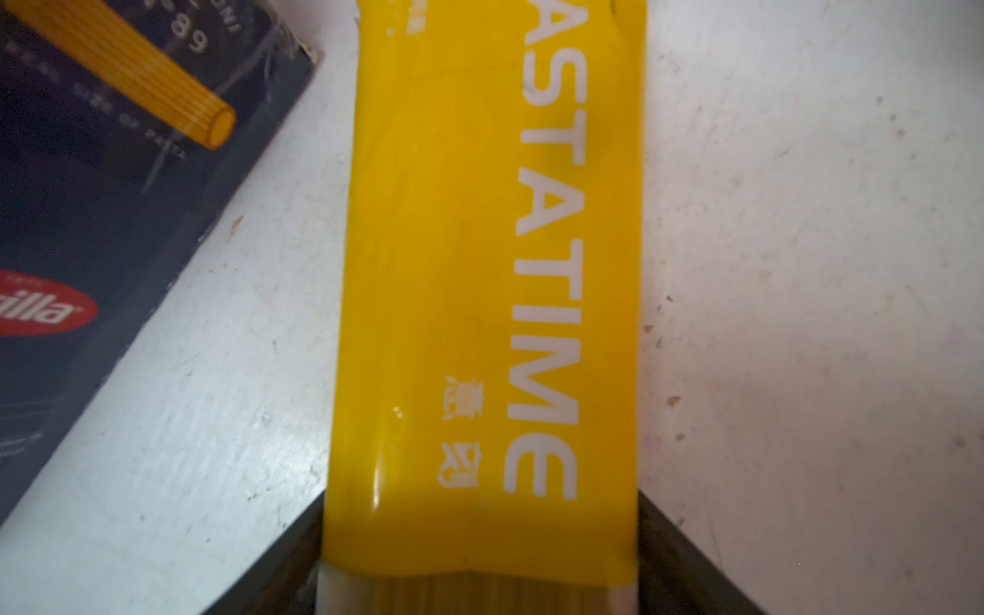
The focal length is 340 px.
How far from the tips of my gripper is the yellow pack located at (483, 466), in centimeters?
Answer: 2.9
